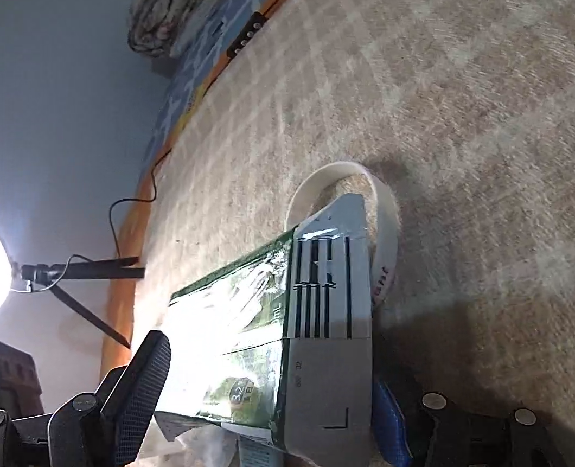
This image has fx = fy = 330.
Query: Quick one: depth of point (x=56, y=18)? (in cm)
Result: 97.5 centimeters.
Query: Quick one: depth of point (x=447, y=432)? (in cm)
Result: 6.1 centimeters.
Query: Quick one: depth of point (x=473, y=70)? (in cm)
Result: 11.3 centimeters.
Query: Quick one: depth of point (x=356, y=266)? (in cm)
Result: 10.5 centimeters.
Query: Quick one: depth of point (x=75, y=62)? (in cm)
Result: 101.3 centimeters.
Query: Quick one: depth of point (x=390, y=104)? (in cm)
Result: 14.7 centimeters.
